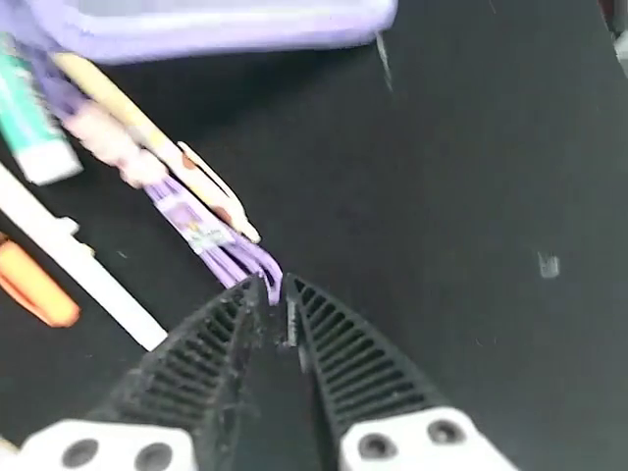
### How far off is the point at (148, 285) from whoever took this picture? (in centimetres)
21.7 centimetres

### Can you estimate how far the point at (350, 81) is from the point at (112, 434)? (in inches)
9.1 inches

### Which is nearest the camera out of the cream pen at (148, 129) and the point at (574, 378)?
the cream pen at (148, 129)

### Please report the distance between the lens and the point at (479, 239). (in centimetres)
31.1 centimetres

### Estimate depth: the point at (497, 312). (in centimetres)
32.0 centimetres

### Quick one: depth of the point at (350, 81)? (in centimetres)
26.4 centimetres

